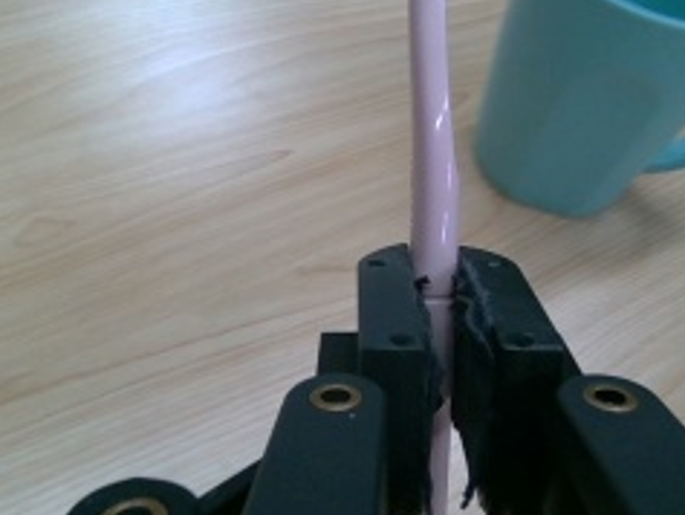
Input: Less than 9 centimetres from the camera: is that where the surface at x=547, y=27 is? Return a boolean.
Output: False
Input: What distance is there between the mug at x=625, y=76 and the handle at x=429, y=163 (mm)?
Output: Estimated: 141 millimetres.
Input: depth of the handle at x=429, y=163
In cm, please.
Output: Roughly 10.1 centimetres from the viewpoint.
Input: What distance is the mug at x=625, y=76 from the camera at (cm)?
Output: About 20.8 centimetres from the camera.
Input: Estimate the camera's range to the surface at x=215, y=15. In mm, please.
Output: Looks like 323 millimetres.
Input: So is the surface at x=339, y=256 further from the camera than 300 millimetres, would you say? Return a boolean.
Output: False
